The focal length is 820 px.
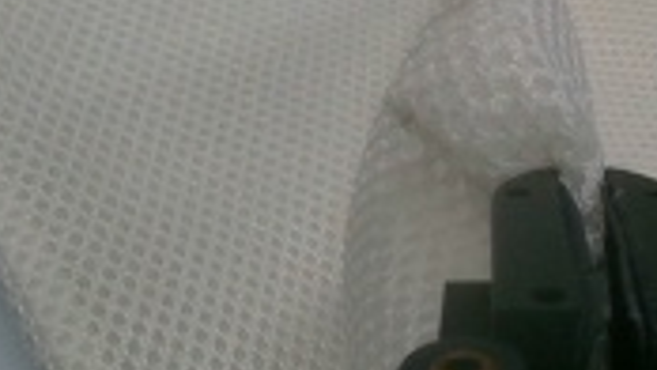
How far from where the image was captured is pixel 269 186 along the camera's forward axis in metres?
0.203

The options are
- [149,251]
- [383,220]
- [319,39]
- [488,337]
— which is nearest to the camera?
[488,337]

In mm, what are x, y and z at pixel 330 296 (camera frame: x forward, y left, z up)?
(191, -1, -26)

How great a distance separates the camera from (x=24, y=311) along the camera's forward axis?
0.178 metres

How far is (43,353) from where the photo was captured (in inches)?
6.88

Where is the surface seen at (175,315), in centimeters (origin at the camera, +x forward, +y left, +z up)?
(18.2, 3.1, -2.7)

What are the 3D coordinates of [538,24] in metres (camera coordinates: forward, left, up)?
(0.128, -0.034, 0.026)

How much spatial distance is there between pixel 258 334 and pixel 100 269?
3.5 cm

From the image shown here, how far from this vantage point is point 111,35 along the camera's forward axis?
21.7 cm

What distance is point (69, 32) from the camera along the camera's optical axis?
215 millimetres

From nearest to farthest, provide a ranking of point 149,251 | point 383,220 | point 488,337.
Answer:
point 488,337 < point 383,220 < point 149,251

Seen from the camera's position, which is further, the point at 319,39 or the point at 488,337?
the point at 319,39

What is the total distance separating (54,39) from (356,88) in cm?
7.3

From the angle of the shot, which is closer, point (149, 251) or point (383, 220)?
point (383, 220)

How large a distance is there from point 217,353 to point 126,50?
0.081 meters

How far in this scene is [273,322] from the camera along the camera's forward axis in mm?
185

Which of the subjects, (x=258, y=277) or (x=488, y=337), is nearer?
(x=488, y=337)

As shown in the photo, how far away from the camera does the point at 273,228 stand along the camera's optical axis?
0.198m

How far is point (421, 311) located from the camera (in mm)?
124

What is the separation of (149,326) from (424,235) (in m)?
0.076

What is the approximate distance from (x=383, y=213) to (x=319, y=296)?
0.196 ft

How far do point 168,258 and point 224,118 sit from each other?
0.041m

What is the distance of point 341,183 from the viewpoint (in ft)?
0.682
